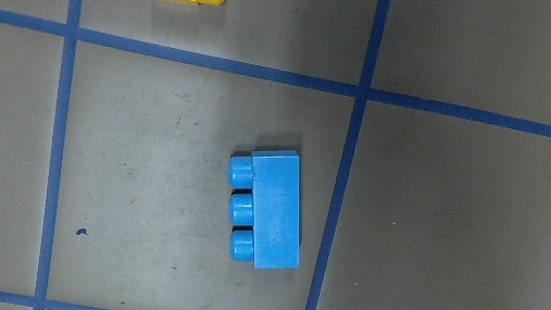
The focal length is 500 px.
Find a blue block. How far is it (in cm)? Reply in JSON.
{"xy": [264, 213], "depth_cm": 40.9}
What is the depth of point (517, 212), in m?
0.451
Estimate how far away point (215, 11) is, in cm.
40.2
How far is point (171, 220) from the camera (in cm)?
43.9
